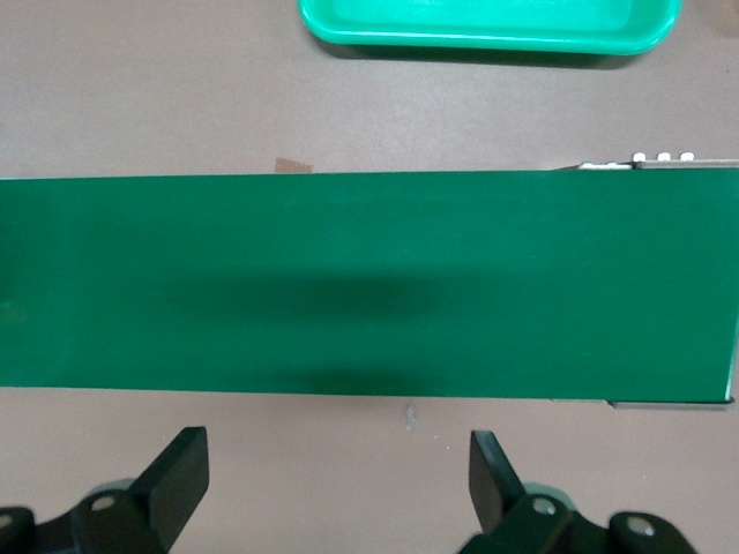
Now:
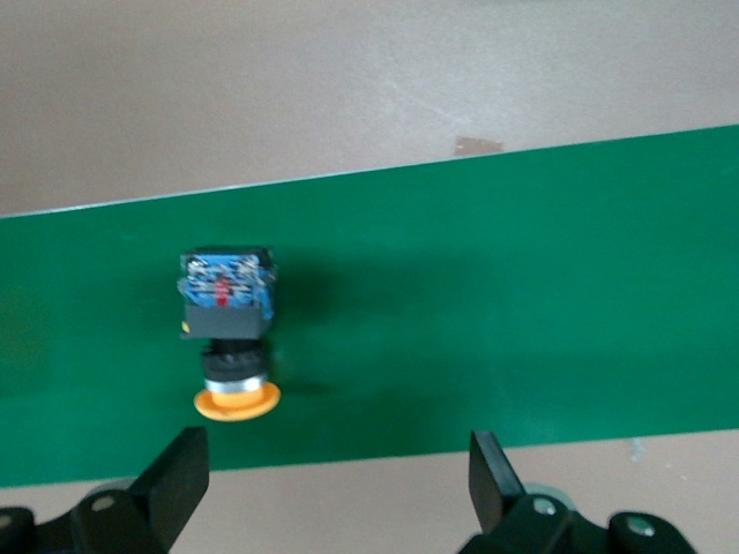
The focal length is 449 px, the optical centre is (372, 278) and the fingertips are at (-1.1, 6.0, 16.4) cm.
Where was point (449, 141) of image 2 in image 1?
[270, 160]
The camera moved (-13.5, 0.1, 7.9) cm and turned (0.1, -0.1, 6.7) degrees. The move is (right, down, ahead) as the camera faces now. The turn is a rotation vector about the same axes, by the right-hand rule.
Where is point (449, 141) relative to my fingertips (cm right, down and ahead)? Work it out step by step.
Same point in image 1: (270, 160)
Lens distortion: small
Without the rotation = (270, 160) rotated by (-0.1, 0.1, -6.7) degrees = (258, 174)
Parallax in x = 258 − 449 = -191 px
Pixels from centre = 258 − 372 = -114 px
Depth = (focal length × move right − pixels from centre × move ahead) ÷ parallax = (449 × (-13.5) − (-114) × 7.9) ÷ (-191) = (-6061.5 − (-900.6)) ÷ (-191) = -5160.9 ÷ (-191) = 27.0 cm
Right of the camera = (x − centre x) × depth ÷ focal length = (449 − 372) × 27.0 ÷ 449 = 4.6 cm
Down from the camera = (y − centre y) × depth ÷ focal length = (141 − 278) × 27.0 ÷ 449 = -8.2 cm
From the fingertips = (right, down, depth) − fingertips = (4.6, -8.2, 27.0) − (-1.1, 6.0, 16.4) = (5.7, -14.2, 10.6) cm
Would the fingertips close on that exact spot? no
